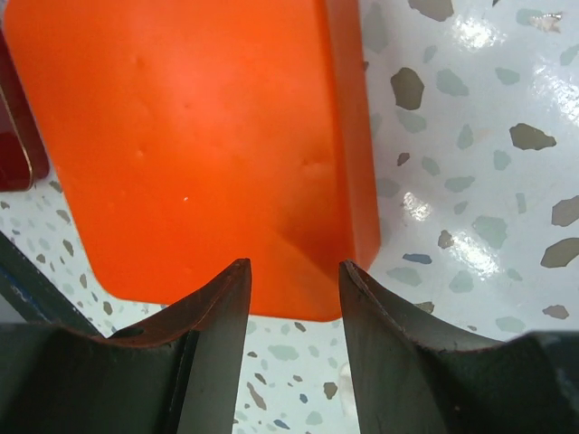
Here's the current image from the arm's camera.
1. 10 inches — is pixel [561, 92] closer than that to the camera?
Yes.
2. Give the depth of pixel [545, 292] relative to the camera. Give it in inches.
7
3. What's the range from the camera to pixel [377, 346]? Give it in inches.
3
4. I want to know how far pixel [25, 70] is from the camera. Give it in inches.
8
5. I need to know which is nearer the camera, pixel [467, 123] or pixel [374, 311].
pixel [374, 311]
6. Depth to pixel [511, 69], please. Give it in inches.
6
